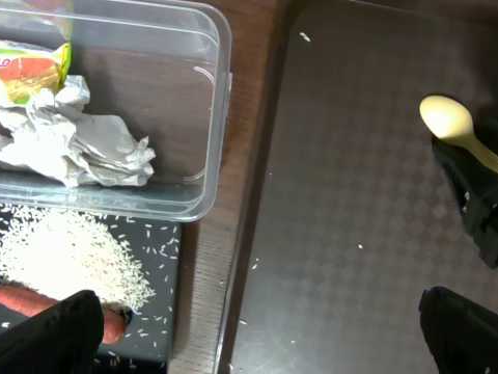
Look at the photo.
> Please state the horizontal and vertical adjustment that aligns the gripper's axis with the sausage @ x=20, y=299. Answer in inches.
left 8.7 inches, then down 6.2 inches
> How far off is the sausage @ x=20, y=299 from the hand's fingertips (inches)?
12.4 inches
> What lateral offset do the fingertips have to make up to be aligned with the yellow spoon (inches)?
right 6.6 inches
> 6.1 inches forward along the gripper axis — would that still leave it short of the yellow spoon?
yep
